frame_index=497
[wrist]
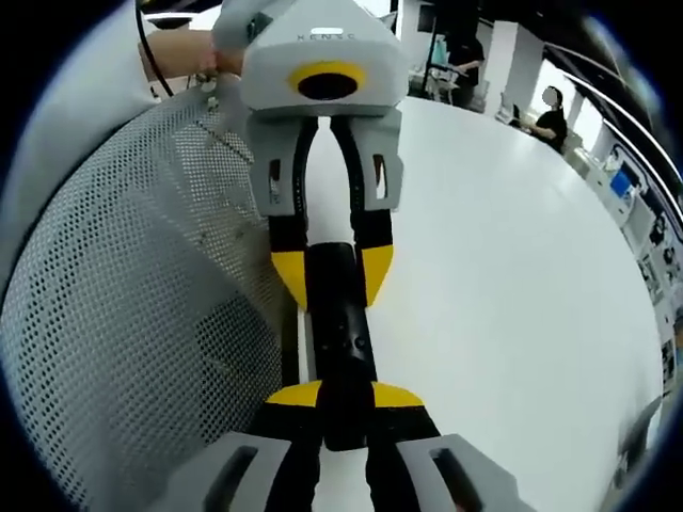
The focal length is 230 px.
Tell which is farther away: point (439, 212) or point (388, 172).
point (439, 212)
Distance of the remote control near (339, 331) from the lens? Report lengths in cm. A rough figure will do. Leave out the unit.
14
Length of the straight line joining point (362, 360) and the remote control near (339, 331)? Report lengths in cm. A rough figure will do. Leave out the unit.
2
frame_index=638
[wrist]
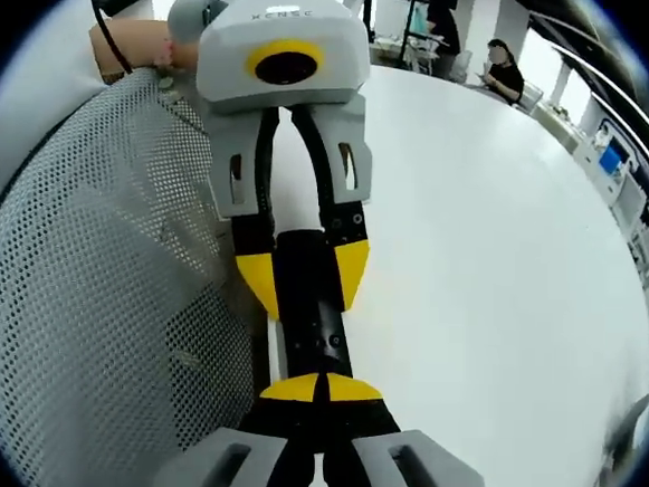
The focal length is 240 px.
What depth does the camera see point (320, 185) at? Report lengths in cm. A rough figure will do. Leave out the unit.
13
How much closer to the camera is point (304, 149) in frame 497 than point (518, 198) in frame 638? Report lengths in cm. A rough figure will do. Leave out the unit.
14
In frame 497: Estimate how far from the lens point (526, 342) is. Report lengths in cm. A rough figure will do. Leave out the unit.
15
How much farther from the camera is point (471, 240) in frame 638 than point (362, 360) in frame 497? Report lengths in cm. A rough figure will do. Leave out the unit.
7
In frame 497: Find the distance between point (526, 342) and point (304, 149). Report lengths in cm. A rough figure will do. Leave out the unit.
23
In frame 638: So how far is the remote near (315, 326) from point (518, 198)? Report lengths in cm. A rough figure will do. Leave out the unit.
33
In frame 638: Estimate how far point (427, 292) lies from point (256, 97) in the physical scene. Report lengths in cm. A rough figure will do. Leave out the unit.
17
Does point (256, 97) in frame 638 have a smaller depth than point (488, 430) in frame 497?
Yes
